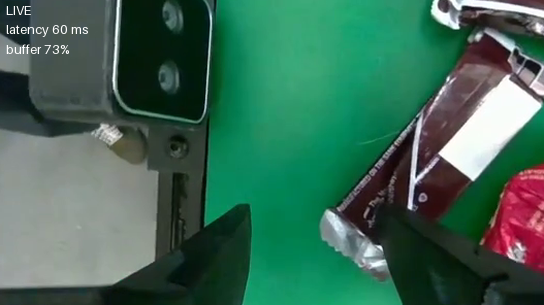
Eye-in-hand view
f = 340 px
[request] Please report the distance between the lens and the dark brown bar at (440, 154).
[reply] 3.9 inches.
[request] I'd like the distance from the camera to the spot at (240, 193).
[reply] 4.9 inches.
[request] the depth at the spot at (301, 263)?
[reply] 4.7 inches.
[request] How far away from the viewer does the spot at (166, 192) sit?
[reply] 5.0 inches.
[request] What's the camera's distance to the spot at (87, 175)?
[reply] 5.3 inches.
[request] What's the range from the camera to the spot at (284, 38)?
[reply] 4.7 inches.
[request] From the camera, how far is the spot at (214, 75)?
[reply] 4.9 inches.
